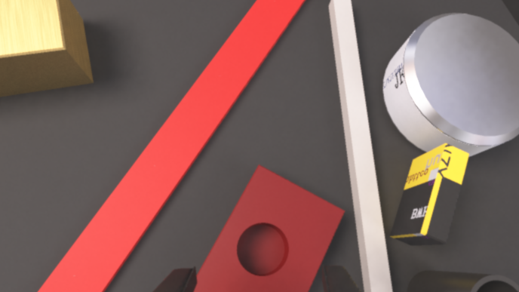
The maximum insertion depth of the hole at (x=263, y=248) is 0.015 m.
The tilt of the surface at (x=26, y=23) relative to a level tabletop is 0°.
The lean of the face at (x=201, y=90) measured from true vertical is 90°.
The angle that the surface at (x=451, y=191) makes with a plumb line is 90°.
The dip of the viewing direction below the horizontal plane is 71°.
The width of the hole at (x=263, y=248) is 0.026 m.
